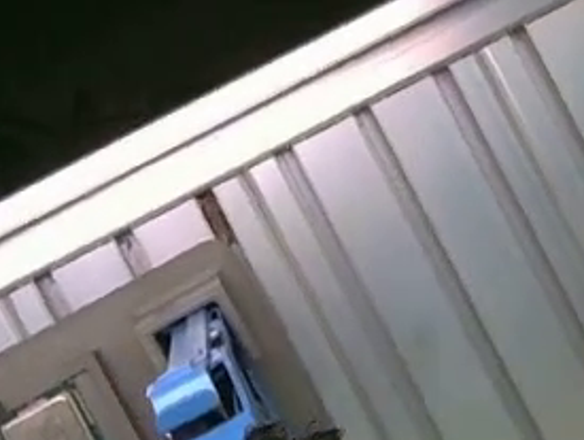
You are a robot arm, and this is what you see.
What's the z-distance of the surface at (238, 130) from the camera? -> Approx. 0.372 m
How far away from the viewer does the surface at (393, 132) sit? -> Approx. 0.379 m
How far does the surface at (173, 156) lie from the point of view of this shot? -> Approx. 0.370 m
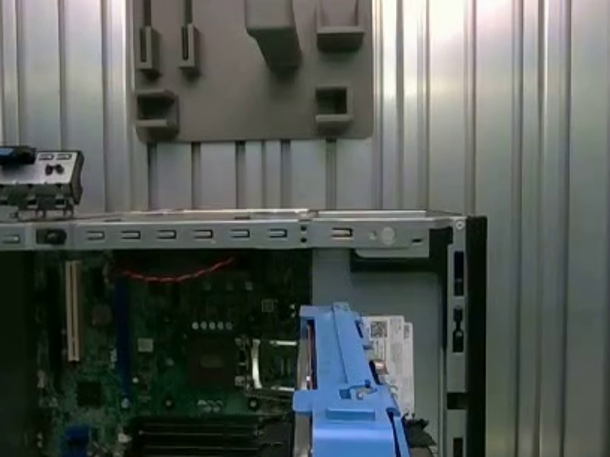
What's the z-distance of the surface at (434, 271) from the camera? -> Approx. 0.356 m
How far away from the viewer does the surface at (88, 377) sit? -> Approx. 0.516 m
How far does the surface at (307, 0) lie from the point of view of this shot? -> Approx. 0.498 m
